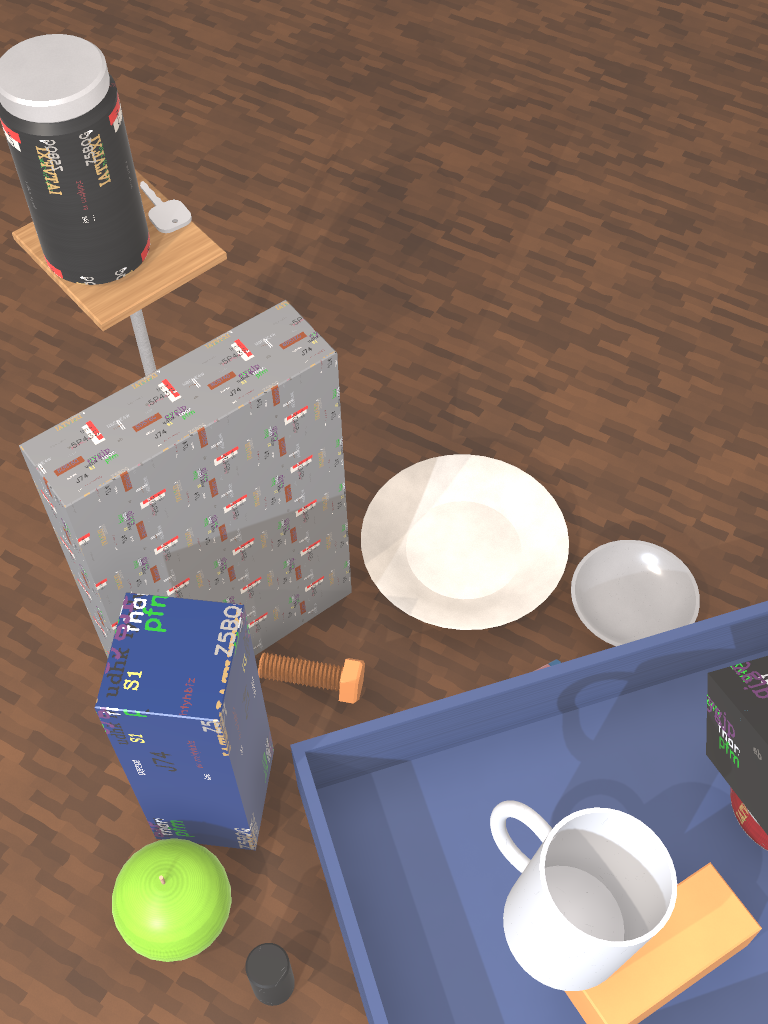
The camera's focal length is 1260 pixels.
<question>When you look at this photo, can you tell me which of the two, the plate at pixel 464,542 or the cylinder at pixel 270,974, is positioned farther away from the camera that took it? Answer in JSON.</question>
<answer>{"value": "plate"}</answer>
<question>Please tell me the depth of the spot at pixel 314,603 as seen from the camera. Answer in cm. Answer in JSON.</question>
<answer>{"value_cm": 97.3}</answer>
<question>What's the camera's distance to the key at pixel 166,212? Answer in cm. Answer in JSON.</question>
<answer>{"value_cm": 85.3}</answer>
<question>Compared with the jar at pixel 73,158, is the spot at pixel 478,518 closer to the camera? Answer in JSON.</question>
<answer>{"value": false}</answer>
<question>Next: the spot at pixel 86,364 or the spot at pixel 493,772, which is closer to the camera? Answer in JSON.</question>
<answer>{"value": "spot at pixel 493,772"}</answer>
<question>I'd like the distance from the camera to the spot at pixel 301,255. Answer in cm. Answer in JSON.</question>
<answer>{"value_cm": 120.8}</answer>
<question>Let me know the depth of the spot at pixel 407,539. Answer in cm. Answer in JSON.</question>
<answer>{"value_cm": 102.4}</answer>
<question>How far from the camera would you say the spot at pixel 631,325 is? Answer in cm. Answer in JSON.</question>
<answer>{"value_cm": 115.5}</answer>
